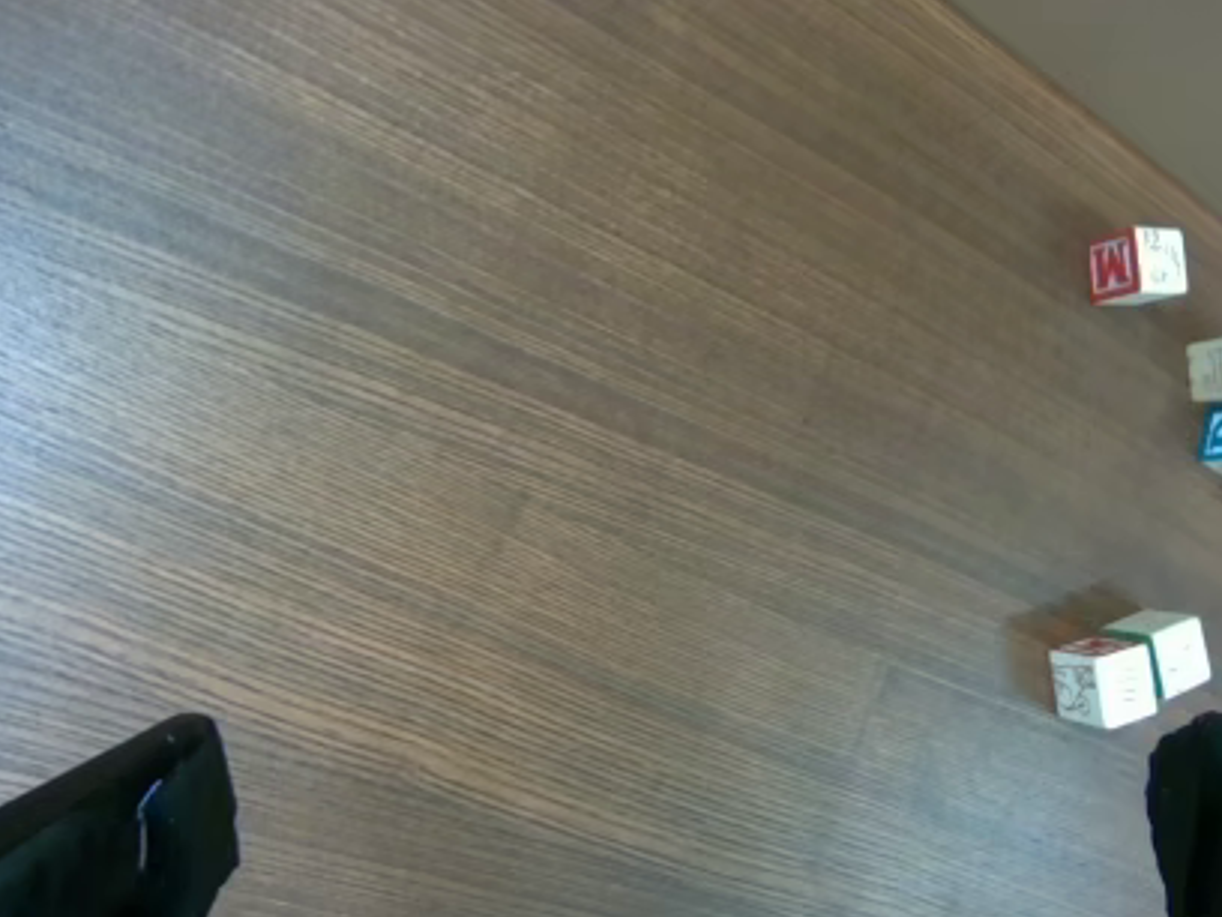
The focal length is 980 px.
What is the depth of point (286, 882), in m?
0.296
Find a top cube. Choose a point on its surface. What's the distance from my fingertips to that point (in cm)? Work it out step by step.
Where the fingertips would meet: at (698, 765), depth ≈ 9.5 cm
Top cube: at (1136, 259), depth ≈ 43.5 cm
Ahead = object depth - fingertip depth = 43.5 - 9.5 = 34.0 cm
Right of the fingertips ≈ 19.4 cm
Down from the fingertips ≈ -10.7 cm
Distance = sqrt(ahead^2 + right^2 + down^2) = sqrt(34.0^2 + 19.4^2 + (-10.7)^2) = 40.6 cm
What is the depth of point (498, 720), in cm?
32.7
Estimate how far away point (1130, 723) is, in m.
0.446
